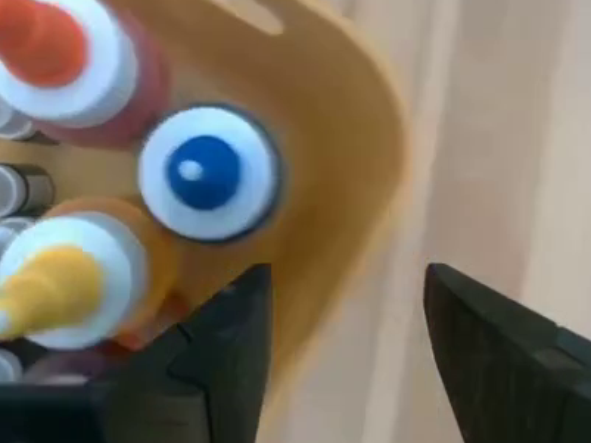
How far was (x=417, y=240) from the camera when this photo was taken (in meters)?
0.203

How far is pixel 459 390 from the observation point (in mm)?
87

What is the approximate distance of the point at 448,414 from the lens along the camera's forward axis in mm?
211

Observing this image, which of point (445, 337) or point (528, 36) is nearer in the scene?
point (445, 337)

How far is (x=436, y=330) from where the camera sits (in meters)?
0.096

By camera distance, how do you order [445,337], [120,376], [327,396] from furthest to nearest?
[327,396] → [445,337] → [120,376]

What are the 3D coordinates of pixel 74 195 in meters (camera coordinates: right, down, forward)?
(-0.087, -0.011, 0.188)

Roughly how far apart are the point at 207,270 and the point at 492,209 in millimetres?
122

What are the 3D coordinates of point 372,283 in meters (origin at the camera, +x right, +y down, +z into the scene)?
(0.032, 0.026, 0.203)

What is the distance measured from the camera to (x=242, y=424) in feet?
0.261

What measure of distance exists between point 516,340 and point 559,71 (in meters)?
0.176

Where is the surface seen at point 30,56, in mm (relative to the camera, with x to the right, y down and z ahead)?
(-49, -31, 87)

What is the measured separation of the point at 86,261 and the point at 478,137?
6.54 inches

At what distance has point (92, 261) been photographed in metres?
0.092

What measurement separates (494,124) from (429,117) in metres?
0.028

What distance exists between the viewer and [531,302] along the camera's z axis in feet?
0.691

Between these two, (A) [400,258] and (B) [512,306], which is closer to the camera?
(B) [512,306]

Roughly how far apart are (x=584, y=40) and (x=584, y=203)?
0.229 ft

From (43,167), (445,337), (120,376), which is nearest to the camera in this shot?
(120,376)

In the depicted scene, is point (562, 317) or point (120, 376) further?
point (562, 317)

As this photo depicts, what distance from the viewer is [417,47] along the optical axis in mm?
196

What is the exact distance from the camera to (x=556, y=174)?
0.206 meters

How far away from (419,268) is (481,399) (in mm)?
128
